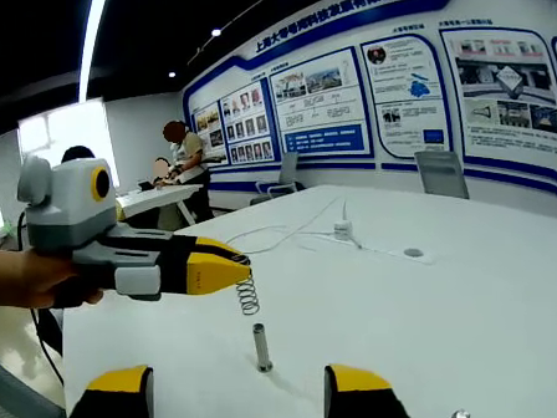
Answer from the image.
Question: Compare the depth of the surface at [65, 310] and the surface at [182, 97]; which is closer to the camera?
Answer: Of the two, the surface at [65, 310] and the surface at [182, 97], the one nearest the camera is the surface at [65, 310].

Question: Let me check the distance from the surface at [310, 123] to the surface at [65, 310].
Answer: Taking depth into account, the surface at [310, 123] and the surface at [65, 310] are 8.9 feet apart.

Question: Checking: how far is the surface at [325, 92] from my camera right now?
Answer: As far as I can tell, the surface at [325, 92] is 8.0 feet from the camera.

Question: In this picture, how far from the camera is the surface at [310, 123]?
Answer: Relative to the camera, the surface at [310, 123] sits at a depth of 8.9 feet.

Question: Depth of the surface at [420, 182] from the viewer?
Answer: The scene depth at the surface at [420, 182] is 6.5 feet.

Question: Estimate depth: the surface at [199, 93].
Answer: The image puts the surface at [199, 93] at a depth of 13.6 feet.

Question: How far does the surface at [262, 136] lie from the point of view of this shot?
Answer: The surface at [262, 136] lies at roughly 10.8 feet from the camera.

